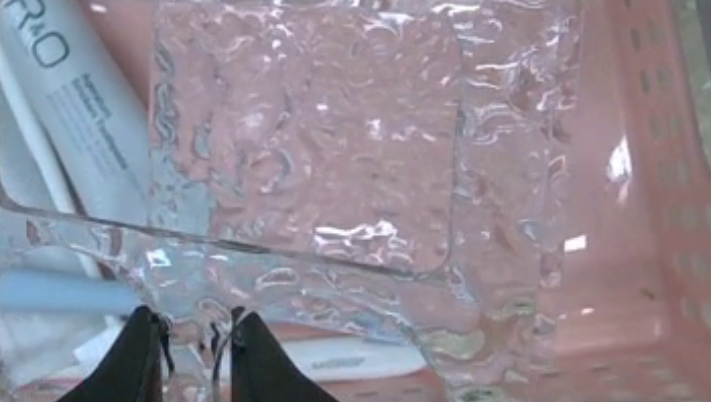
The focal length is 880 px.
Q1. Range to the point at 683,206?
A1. The point at 683,206 sits about 11.6 in away.

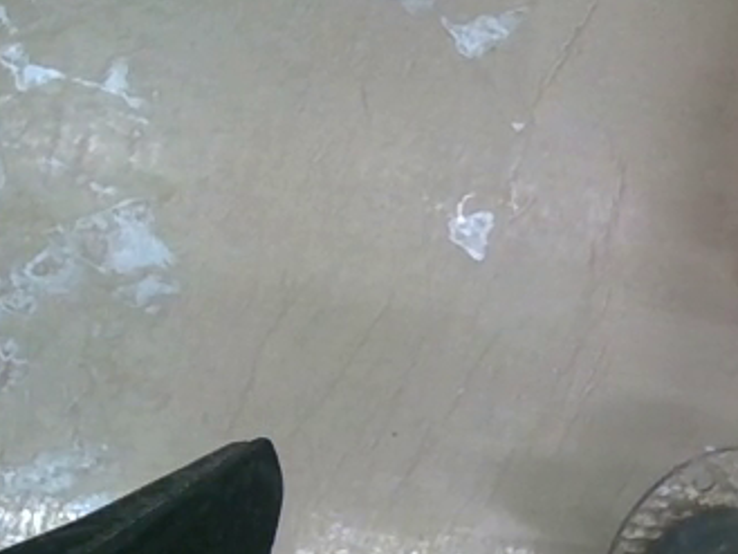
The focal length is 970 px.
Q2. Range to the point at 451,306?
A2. The point at 451,306 sits about 13.9 in away.

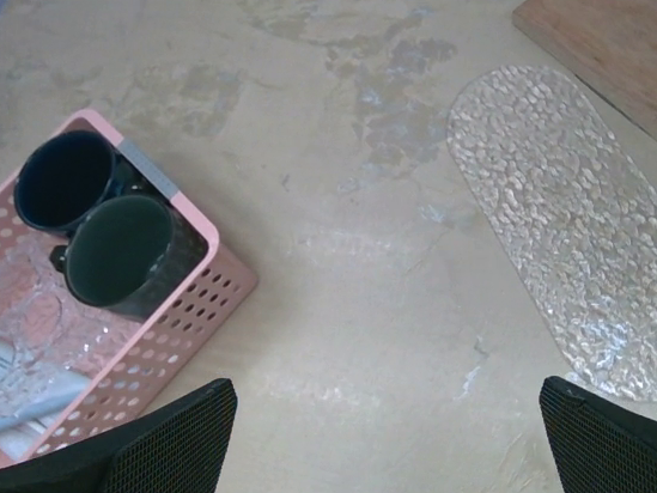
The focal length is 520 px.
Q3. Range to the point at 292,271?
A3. The point at 292,271 sits about 17.4 in away.

